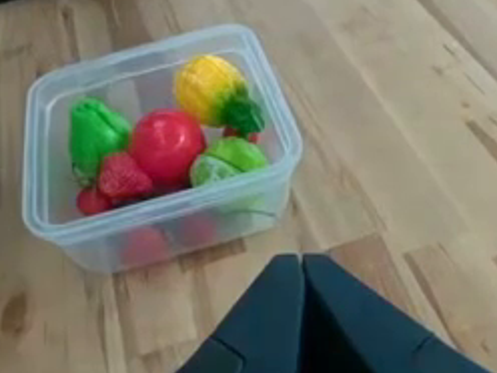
The physical width of the red tomato at 167,139 comes out to 47 mm.
